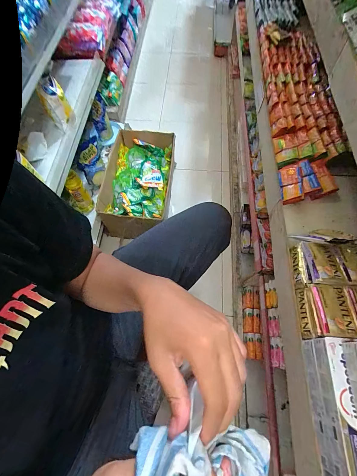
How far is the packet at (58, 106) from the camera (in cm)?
79.9
